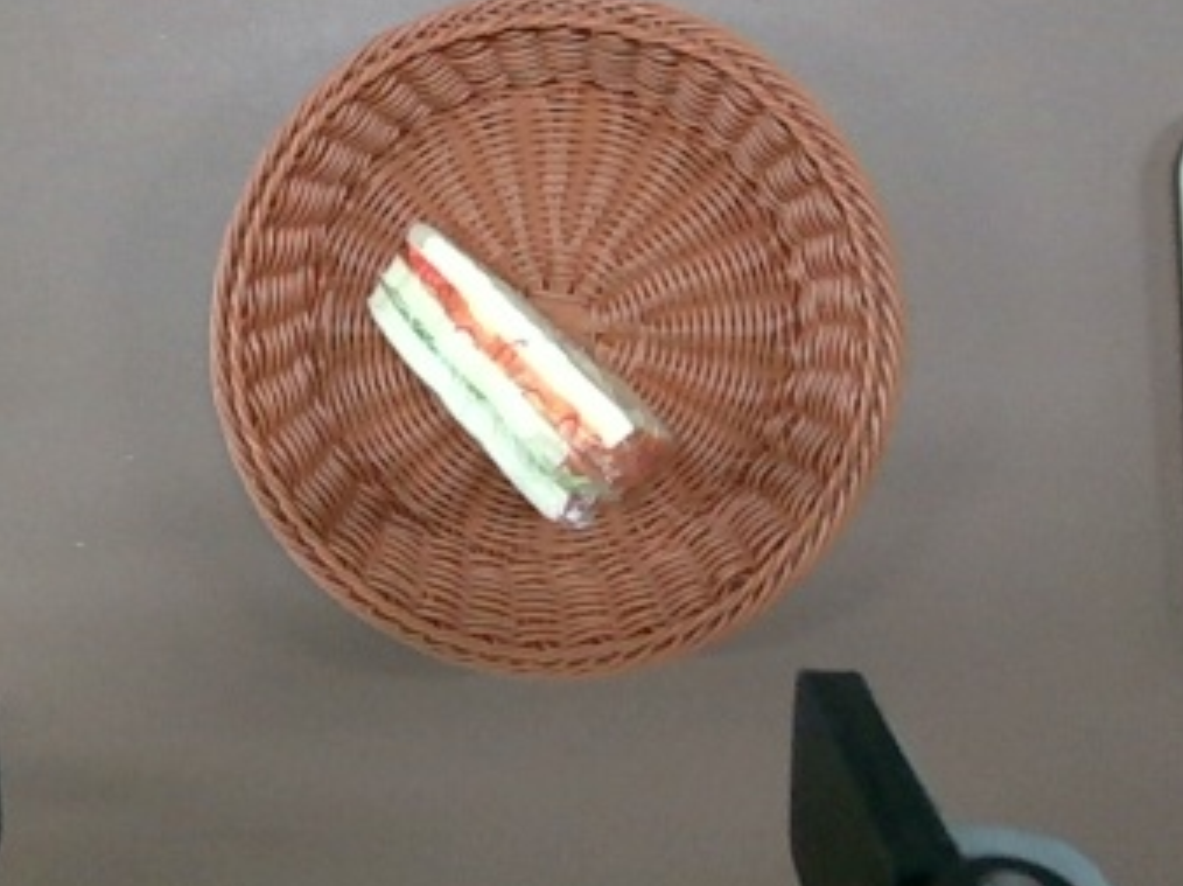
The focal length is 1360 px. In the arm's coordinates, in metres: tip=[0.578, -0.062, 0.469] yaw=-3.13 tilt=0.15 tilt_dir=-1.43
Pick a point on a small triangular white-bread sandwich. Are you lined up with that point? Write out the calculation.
Small triangular white-bread sandwich: pixel (509, 365)
Spot straight below the gripper: (491, 368)
Offset right in the image ≈ 0.007 m
Offset up in the image ≈ 0.001 m
Image right, in the arm's axes = (cos(yaw), sin(yaw)) = (cos(-3.13), sin(-3.13)) = (-1.000, -0.012)
Image up, in the arm's axes = (-sin(yaw), cos(yaw)) = (0.012, -1.000)
Move = offset right × image right + offset up × image up = 0.007 × (-1.000, -0.012) + 0.001 × (0.012, -1.000) = (-0.007, -0.001) m
Goal = tip + move = (0.578, -0.062) + (-0.007, -0.001) = (0.571, -0.063) m
Distance to move = √((-0.007)² + (-0.001)²) = 0.007 m
Lined up (within 0.02 m)? 0.007 < 0.02, so yes
